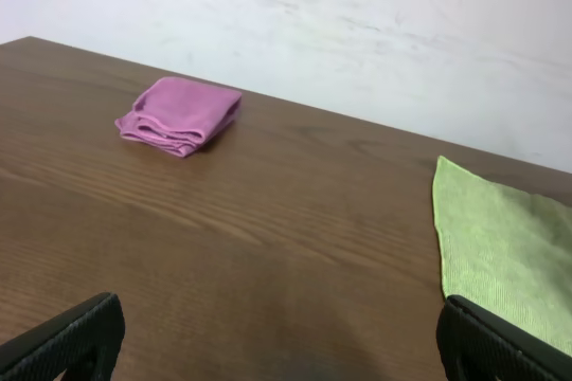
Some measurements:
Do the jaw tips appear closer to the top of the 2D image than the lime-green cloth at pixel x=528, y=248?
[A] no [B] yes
[A]
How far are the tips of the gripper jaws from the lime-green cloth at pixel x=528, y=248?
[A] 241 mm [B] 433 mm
[B]
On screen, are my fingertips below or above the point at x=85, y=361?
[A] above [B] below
[A]
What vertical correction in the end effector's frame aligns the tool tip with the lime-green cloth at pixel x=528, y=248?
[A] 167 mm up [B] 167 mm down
[B]
